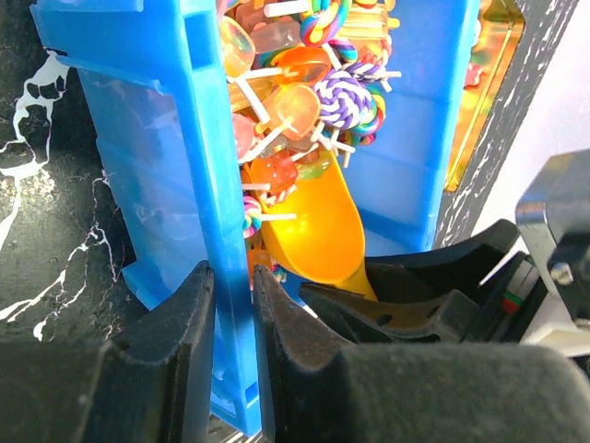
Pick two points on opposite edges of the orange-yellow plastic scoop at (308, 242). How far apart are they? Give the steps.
Actual size ~ 6.0 cm
Opposite edges: (273, 257), (360, 220)
Size in pixels = sqrt((360 - 273)**2 + (257 - 220)**2) = 95 px
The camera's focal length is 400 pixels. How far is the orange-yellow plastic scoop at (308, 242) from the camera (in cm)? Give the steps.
Depth = focal length * actual size / size in pixels = 400 * 6.0 / 95 = 25.3 cm
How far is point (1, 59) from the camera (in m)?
0.16
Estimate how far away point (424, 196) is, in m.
0.22
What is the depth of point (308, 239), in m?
0.25
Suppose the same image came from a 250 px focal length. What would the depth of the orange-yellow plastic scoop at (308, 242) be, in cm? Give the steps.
Depth = focal length * actual size / size in pixels = 250 * 6.0 / 95 = 15.8 cm
